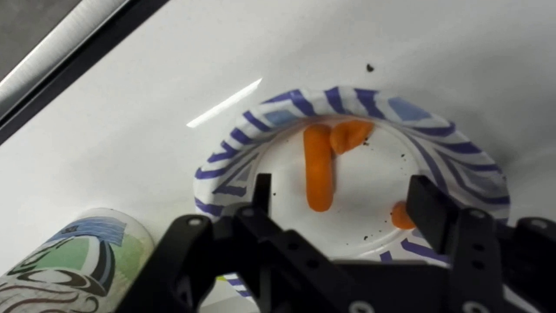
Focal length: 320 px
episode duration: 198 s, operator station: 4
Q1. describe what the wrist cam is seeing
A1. Black gripper fingers are over a white bowl with a blue-striped rim holding a few orange pieces, on a white surface with a colorful printed cup-like object at the lower left.

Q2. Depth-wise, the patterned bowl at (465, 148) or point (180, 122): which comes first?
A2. The patterned bowl at (465, 148) is in front.

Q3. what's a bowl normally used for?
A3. Holding or serving food

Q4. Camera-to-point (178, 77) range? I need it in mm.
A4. It's roughly 168 mm from the lens.

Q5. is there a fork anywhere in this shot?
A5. No, there's no fork in view.

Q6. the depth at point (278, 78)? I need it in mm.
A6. Close to 162 mm.

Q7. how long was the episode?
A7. The episode lasted 198 s.

